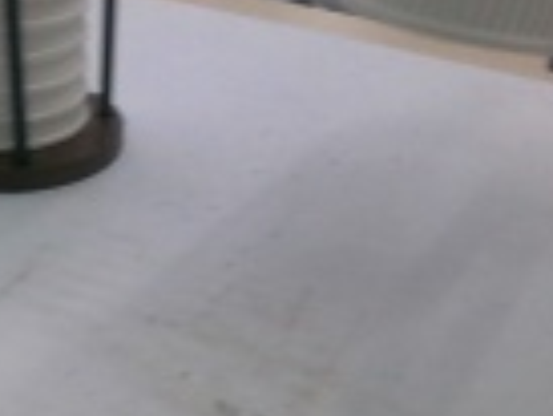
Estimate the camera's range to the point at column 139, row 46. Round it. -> About 22 inches from the camera.
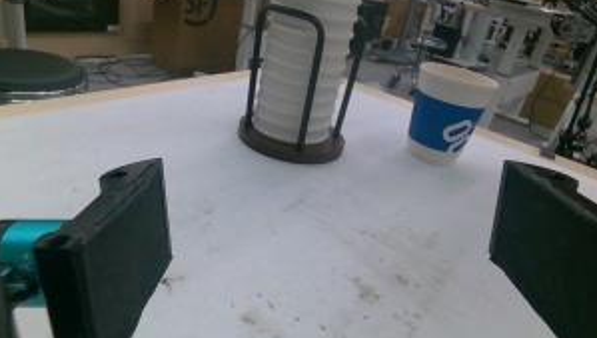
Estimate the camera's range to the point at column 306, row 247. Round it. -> About 11 inches from the camera.
